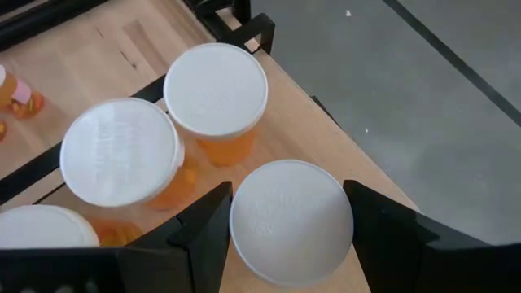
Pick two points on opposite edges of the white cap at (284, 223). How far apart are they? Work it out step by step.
True size ~ 4.3 cm
Opposite edges: (229, 223), (353, 223)
Size in the image = 353 - 229 = 124 px
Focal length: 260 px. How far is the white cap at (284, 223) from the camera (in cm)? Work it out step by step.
Distance = focal length * true size / size in the image = 260 * 4.3 / 124 = 9.0 cm
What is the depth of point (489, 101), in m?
1.401
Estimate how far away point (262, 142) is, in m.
0.165
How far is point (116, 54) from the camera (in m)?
0.349
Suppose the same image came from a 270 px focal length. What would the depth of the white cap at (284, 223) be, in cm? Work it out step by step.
Distance = focal length * true size / size in the image = 270 * 4.3 / 124 = 9.4 cm
